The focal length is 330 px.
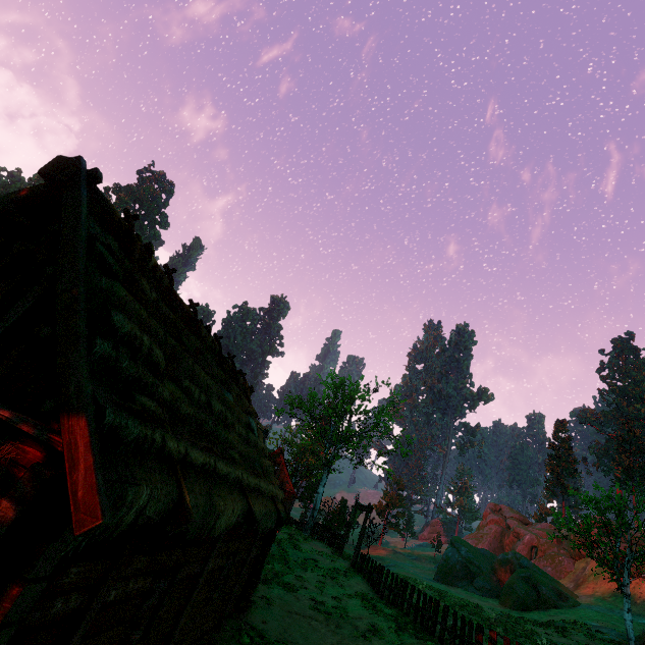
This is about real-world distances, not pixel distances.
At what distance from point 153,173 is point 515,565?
9867cm

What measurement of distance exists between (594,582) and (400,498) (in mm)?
27007

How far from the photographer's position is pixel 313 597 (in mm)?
15211

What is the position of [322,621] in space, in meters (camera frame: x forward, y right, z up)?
(13.20, -0.02, -12.19)

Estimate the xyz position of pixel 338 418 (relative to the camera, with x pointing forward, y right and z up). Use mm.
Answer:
(33310, 1625, -9870)

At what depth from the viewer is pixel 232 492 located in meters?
8.03

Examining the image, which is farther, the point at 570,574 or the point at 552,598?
the point at 570,574

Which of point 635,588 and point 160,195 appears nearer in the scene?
point 635,588

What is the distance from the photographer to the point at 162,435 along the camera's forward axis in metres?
5.17

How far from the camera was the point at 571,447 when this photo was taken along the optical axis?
5173 centimetres

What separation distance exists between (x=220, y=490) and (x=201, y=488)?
1147 mm

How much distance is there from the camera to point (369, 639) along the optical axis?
39.7 ft

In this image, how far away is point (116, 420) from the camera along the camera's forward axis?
4125 mm

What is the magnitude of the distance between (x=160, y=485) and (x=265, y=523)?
7.31 metres

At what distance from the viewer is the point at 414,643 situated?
1199 cm

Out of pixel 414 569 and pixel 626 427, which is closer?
pixel 414 569

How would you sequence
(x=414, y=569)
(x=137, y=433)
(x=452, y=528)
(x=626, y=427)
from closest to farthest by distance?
(x=137, y=433) < (x=414, y=569) < (x=626, y=427) < (x=452, y=528)

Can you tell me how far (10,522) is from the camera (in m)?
3.18

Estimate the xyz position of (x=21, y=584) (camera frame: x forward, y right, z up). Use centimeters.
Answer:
(315, -292, -255)

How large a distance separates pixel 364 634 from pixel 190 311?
13.8m

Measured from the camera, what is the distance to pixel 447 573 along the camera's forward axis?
3656 centimetres

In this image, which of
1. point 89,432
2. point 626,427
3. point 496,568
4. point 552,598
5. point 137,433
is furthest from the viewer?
point 626,427

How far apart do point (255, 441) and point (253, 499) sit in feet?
10.5
